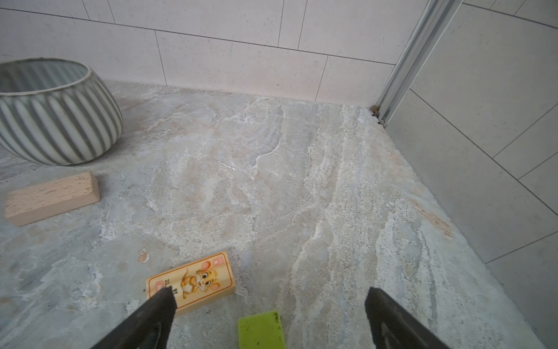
Query: Which object is closer to the gripper's fingertips, the green brick at pixel (261, 329) or the plain tan brick at pixel (51, 198)?
Result: green brick
Query: Which item is closer to the fingertips of the robot's gripper, the striped mug or the picture-printed brick at pixel (193, 279)?
Result: picture-printed brick
